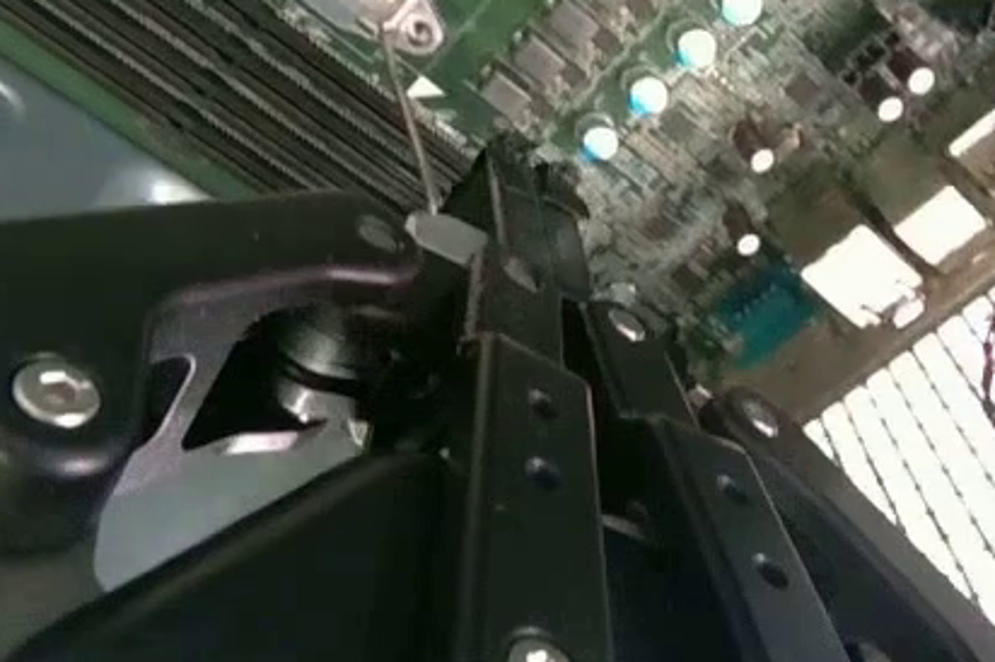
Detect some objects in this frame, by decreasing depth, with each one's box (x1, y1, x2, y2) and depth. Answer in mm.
1. cylindrical capacitor: [722, 203, 761, 259]; 220 mm
2. cylindrical capacitor: [732, 118, 775, 174]; 210 mm
3. cylindrical capacitor: [577, 116, 621, 162]; 210 mm
4. cylindrical capacitor: [855, 68, 906, 123]; 203 mm
5. cylindrical capacitor: [628, 72, 671, 118]; 203 mm
6. cylindrical capacitor: [886, 46, 937, 97]; 197 mm

